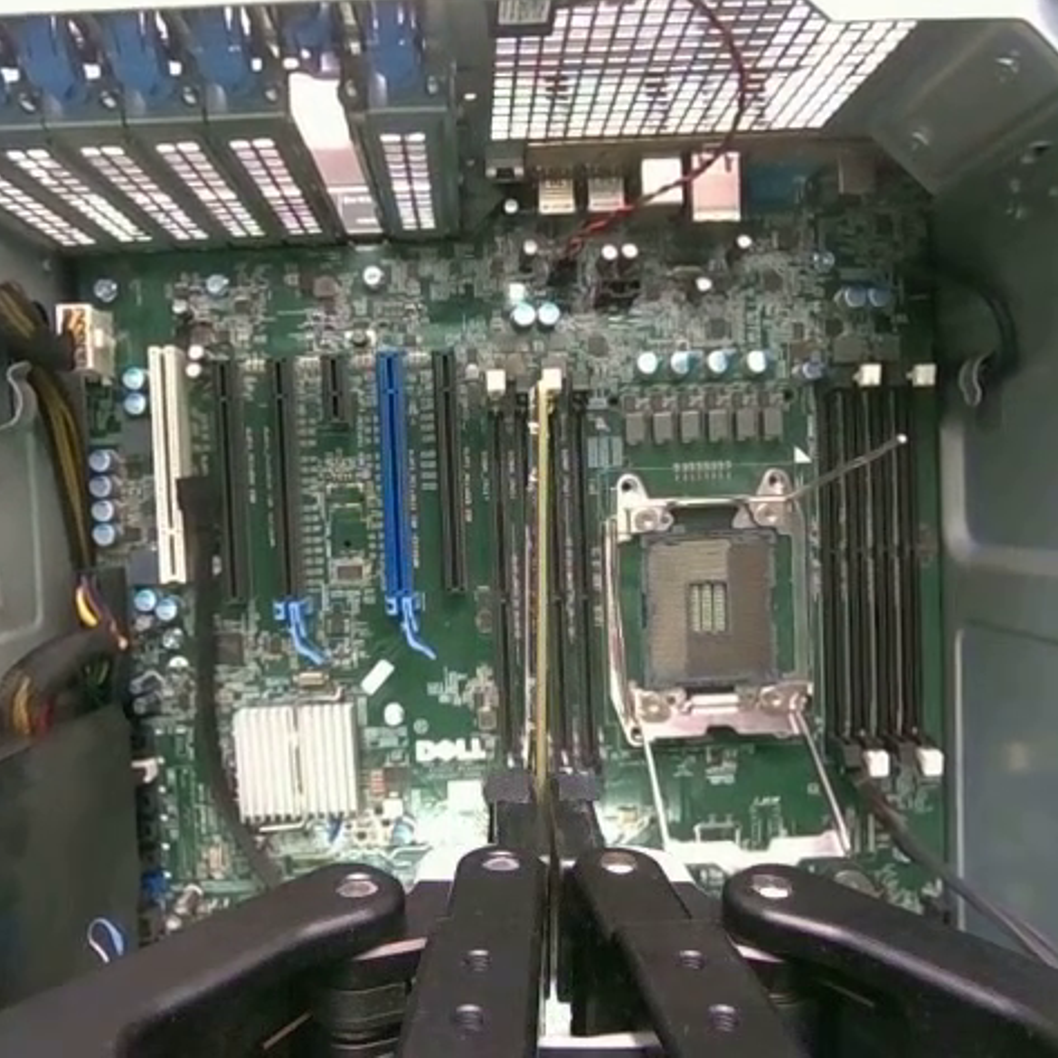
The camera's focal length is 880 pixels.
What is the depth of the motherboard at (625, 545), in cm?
33.3
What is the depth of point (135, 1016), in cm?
7.6
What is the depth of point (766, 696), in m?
0.333
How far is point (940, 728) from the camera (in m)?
0.336
